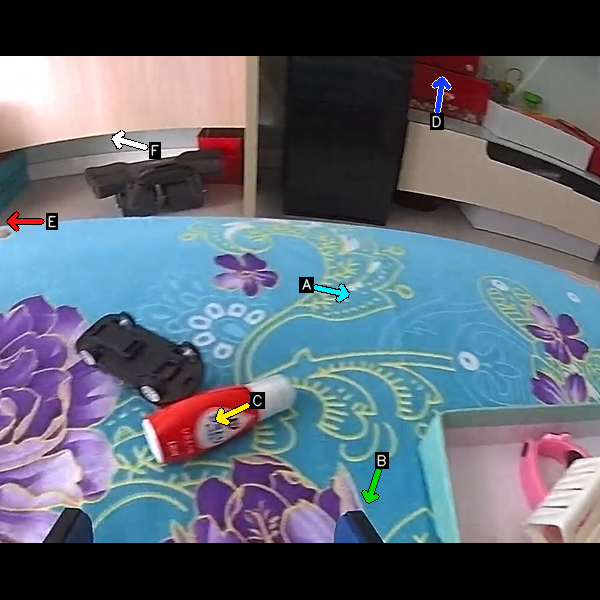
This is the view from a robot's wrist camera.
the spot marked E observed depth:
118cm
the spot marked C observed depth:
18cm
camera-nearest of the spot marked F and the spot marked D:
The spot marked D
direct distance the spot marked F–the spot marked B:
158cm
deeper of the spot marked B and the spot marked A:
The spot marked A
